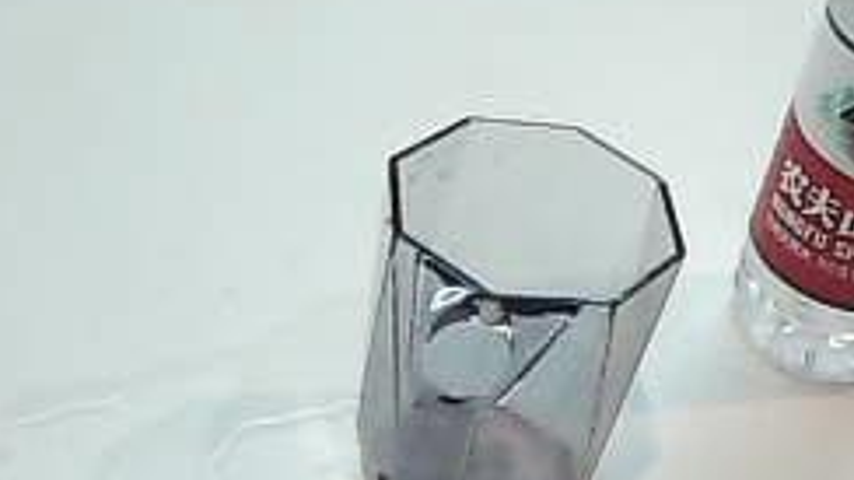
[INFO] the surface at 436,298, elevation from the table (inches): 3.8
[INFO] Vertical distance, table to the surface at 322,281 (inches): 0.0
